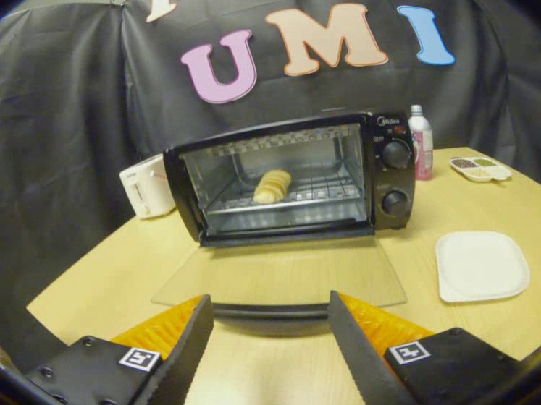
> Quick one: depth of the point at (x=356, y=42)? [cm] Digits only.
54.5
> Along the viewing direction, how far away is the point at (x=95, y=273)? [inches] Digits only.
15.6
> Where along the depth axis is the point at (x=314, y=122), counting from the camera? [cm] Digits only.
27.4
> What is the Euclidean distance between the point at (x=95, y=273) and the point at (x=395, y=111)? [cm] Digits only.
64.3
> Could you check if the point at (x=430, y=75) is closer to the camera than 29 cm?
no
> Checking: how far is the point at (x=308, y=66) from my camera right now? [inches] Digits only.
25.0
